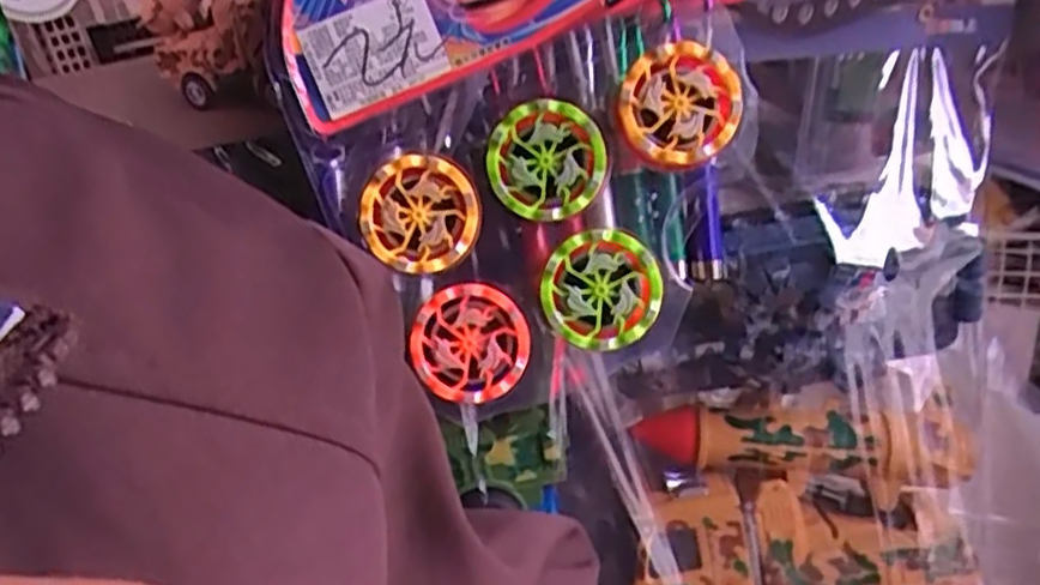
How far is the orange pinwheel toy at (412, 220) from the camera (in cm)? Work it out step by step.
Edges: (358, 213), (481, 213)
Actual span ≈ 4.4 cm
Span in the image = 481 - 358 = 123 px
Focal length ≈ 870 px
Depth = focal length · actual span / span in the image = 870 · 4.4 / 123 = 31.1 cm
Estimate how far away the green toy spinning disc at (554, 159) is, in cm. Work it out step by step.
Edges: (546, 98), (546, 222)
Actual span ≈ 4.4 cm
Span in the image = 222 - 98 = 124 px
Depth = focal length · actual span / span in the image = 870 · 4.4 / 124 = 30.9 cm
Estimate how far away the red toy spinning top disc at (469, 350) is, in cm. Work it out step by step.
Edges: (407, 345), (531, 345)
Actual span ≈ 4.4 cm
Span in the image = 531 - 407 = 124 px
Depth = focal length · actual span / span in the image = 870 · 4.4 / 124 = 30.9 cm
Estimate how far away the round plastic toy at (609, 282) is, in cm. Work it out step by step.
Edges: (538, 291), (664, 291)
Actual span ≈ 4.4 cm
Span in the image = 664 - 538 = 126 px
Depth = focal length · actual span / span in the image = 870 · 4.4 / 126 = 30.4 cm
